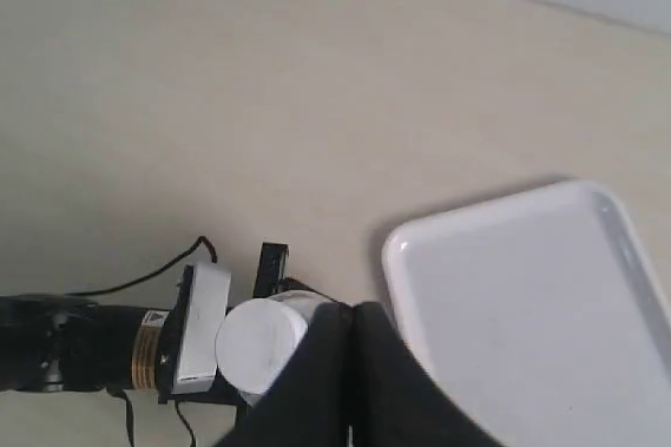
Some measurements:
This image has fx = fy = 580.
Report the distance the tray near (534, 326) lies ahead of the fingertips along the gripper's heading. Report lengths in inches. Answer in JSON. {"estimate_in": 11.2}
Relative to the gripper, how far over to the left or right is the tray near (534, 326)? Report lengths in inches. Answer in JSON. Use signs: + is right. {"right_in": 5.9}
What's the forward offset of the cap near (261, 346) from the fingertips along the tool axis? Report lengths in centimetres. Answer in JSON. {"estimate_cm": 13.0}
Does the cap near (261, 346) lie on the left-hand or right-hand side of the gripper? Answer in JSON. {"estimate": "left"}
